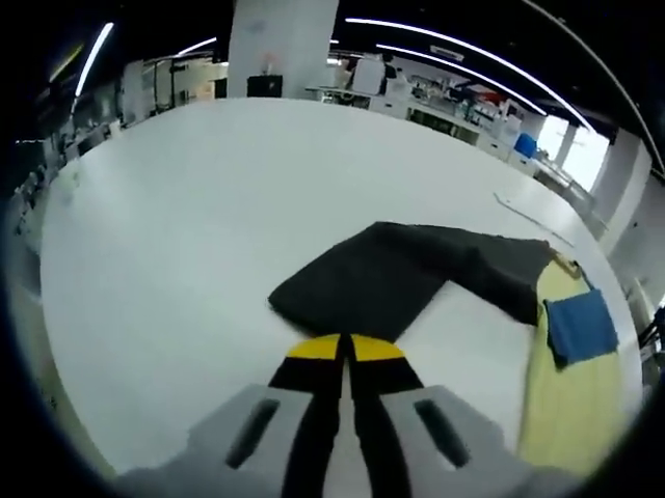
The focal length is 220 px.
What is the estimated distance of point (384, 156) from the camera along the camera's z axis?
1.374ft

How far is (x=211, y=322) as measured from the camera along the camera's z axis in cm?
13.3

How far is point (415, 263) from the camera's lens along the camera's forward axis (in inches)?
7.75

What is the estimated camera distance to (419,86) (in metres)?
4.455

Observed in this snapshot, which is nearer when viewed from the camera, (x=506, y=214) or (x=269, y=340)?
(x=269, y=340)

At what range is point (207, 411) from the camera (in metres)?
0.087

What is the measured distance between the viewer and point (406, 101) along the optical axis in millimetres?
1885

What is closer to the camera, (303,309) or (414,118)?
(303,309)

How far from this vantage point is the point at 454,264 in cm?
19.7

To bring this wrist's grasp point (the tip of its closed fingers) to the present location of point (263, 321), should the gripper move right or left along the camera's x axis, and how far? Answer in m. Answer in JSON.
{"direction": "left", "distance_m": 0.054}

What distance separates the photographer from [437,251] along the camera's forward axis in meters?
0.199

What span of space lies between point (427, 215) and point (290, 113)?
0.618 meters

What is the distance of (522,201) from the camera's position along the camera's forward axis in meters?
0.427

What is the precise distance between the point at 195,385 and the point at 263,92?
255.0 centimetres

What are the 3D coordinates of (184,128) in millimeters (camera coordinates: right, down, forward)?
(-520, -387, 504)

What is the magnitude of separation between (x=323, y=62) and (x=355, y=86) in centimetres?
95.1

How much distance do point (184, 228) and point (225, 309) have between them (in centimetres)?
12.0

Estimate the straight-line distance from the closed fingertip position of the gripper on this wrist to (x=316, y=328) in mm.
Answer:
25

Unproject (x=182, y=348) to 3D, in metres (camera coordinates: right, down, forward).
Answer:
(-0.114, 0.073, 0.112)

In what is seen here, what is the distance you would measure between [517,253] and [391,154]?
0.324 metres

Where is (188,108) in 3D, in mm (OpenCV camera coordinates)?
(-898, -801, 853)

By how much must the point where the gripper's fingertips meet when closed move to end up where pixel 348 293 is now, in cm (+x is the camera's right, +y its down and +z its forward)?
(0.7, -1.4, 4.0)

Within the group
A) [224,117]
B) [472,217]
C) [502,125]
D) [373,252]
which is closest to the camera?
[373,252]

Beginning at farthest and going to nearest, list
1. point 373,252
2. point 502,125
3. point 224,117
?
point 502,125 > point 224,117 > point 373,252

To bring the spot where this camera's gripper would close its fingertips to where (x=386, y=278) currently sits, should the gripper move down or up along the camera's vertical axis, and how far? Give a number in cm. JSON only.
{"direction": "up", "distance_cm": 2.3}

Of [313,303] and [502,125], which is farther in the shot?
[502,125]

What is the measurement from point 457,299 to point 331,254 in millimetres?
125
